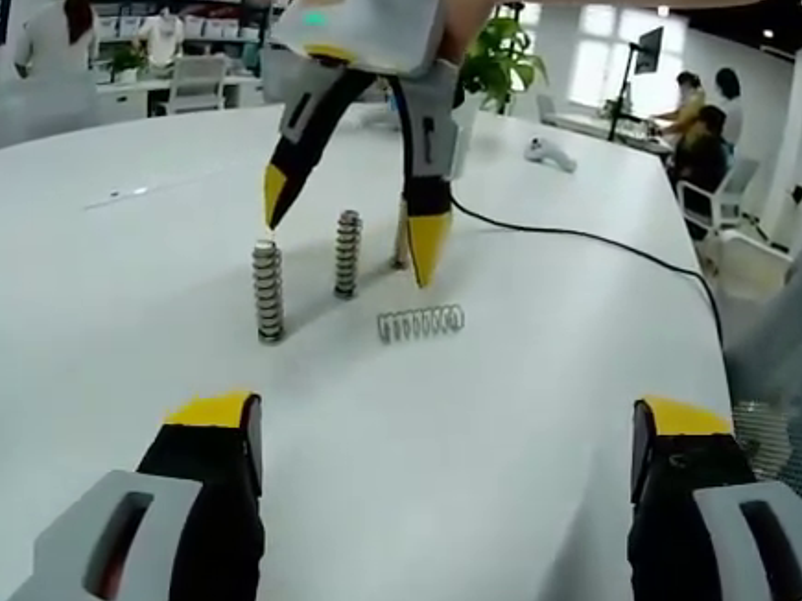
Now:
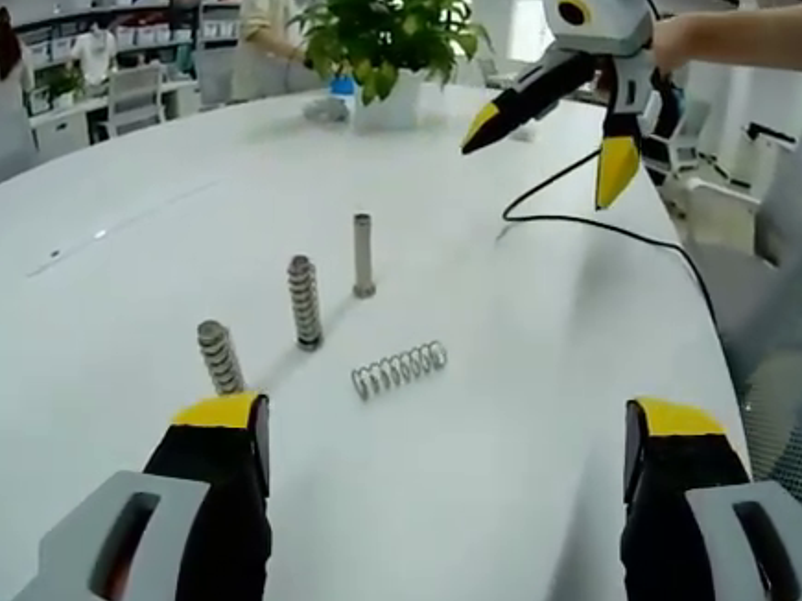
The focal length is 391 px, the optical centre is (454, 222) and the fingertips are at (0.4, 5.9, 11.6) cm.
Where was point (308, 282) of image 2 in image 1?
[355, 235]
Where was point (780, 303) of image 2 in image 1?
[783, 322]
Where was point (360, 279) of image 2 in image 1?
[397, 251]
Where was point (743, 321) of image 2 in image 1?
[747, 341]
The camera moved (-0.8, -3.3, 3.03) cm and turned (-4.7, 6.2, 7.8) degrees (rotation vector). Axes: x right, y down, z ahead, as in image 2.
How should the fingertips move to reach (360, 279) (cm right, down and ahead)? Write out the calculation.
Match in image 1: (397, 251)
Lens distortion: small
Without the rotation = (397, 251) rotated by (4.7, -6.2, -7.8) degrees = (356, 230)
Disparity in y = 230 - 279 = -49 px
Pixels from centre = 230 - 222 = 8 px
Depth = (focal length * move down - pixels from centre * move ahead) / disparity = (391 * (-3.3) - 8 * 3.03) / (-49) = (-1290.3 - 24.24) / (-49) = -1314.54 / (-49) = 26.8 cm
Right of the camera: about -6.6 cm
Down from the camera: about 4.0 cm
Offset = (right, down, depth) - fingertips = (-6.6, 4.0, 26.8) - (0.4, 5.9, 11.6) = (-7.0, -1.9, 15.2) cm
Between the fingers? no
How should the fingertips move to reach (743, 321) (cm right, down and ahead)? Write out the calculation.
Match in image 1: (747, 341)
Lens distortion: too large to triangulate
Estimated depth: about 22.4 cm
Right of the camera: about 21.4 cm
Down from the camera: about 7.4 cm
Offset = (right, down, depth) - fingertips = (21.4, 7.4, 22.4) - (0.4, 5.9, 11.6) = (21.0, 1.5, 10.8) cm
Between the fingers? no
